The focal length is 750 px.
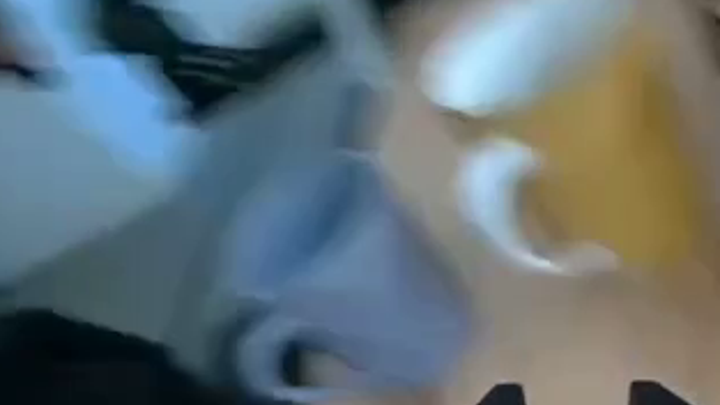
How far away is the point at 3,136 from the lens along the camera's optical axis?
10.041 ft

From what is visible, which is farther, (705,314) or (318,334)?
(318,334)

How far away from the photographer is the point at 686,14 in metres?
0.468

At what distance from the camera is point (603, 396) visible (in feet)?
1.002

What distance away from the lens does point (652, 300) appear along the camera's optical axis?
12.83 inches

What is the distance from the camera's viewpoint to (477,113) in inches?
11.84

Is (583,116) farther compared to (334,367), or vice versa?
(334,367)

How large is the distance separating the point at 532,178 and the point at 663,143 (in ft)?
0.195

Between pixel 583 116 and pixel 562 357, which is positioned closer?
pixel 583 116

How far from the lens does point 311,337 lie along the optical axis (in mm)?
354

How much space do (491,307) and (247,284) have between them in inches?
4.96

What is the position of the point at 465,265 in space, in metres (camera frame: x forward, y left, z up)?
(0.429, -0.062, -0.037)

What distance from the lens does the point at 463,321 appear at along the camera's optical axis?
384 millimetres

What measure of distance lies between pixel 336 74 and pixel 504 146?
494mm

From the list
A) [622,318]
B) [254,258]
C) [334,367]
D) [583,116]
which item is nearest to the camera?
[583,116]

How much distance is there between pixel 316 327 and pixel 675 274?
16.8 centimetres

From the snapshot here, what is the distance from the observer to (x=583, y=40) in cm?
31.2

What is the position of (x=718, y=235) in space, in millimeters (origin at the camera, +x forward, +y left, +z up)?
(327, -168, -14)

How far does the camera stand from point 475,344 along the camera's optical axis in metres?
0.379

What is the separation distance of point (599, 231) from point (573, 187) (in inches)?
1.22

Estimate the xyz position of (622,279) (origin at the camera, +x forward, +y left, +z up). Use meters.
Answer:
(0.346, -0.127, -0.037)

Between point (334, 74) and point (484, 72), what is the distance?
1.485ft

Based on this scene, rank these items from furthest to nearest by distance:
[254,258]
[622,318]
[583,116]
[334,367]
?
[334,367] > [254,258] > [622,318] > [583,116]
